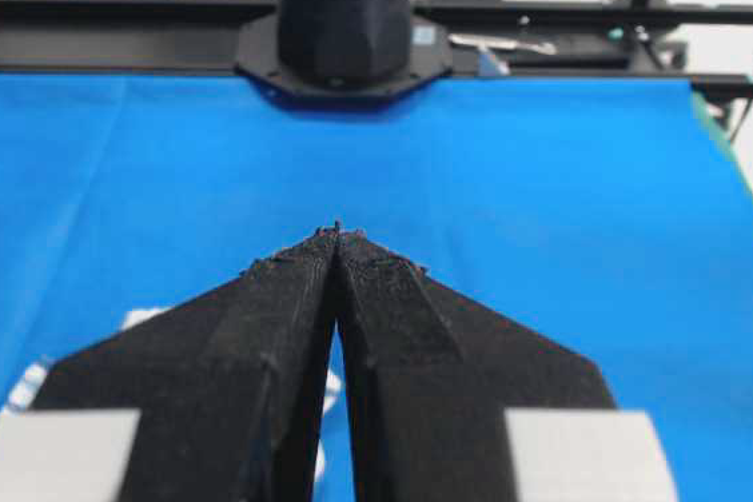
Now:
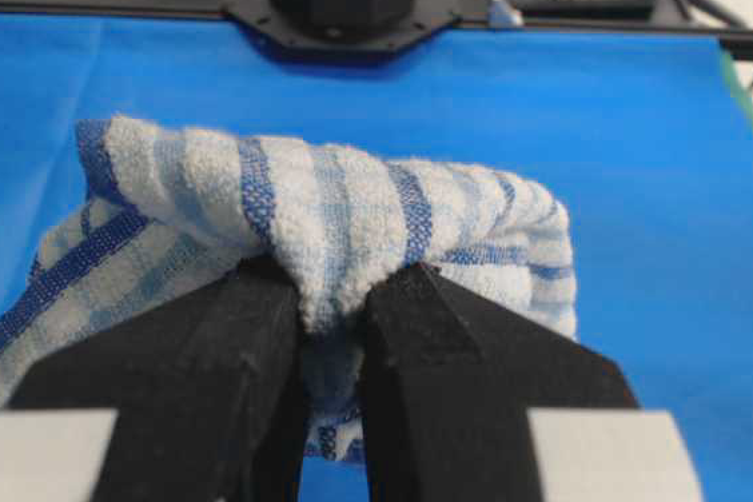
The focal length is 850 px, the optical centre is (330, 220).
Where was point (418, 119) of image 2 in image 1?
[415, 153]
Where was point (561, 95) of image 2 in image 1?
[545, 131]
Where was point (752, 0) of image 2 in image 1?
[720, 52]
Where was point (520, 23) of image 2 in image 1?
[506, 72]
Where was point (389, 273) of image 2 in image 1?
moved
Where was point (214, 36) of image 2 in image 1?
[227, 89]
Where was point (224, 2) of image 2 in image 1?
[237, 60]
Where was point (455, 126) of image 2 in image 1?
[449, 158]
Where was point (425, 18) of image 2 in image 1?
[419, 69]
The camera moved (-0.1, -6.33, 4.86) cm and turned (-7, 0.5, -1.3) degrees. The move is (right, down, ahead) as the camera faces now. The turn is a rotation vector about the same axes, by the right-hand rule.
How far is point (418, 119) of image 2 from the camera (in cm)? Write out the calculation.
In image 1: (415, 153)
Lens distortion: small
Corrected for the turn = (415, 153) rotated by (7, -0.5, 1.3) degrees = (412, 49)
Disparity in y = 49 - 119 = -70 px
Pixels from centre = 49 - 220 = -171 px
Depth = (focal length · move down - pixels from centre · move ahead) / disparity = (850 · (-6.33) - (-171) · 4.86) / (-70) = (-5380.5 - (-831.06)) / (-70) = -4549.44 / (-70) = 65.0 cm
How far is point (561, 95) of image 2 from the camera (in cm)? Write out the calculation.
In image 1: (545, 131)
Lens distortion: small
Corrected for the turn = (545, 131) rotated by (7, -0.5, 1.3) degrees = (545, 29)
Disparity in y = 29 - 95 = -66 px
Pixels from centre = 29 - 220 = -191 px
Depth = (focal length · move down - pixels from centre · move ahead) / disparity = (850 · (-6.33) - (-191) · 4.86) / (-66) = (-5380.5 - (-928.26)) / (-66) = -4452.24 / (-66) = 67.5 cm
